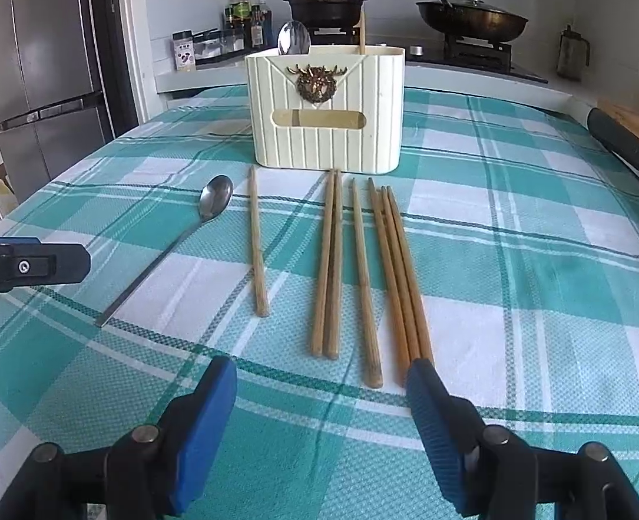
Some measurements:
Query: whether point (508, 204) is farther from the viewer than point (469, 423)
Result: yes
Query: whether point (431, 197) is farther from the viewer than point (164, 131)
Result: no
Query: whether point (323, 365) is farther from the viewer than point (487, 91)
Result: no
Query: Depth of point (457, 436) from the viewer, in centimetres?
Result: 7.5
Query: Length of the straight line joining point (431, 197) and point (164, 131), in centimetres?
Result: 46.7
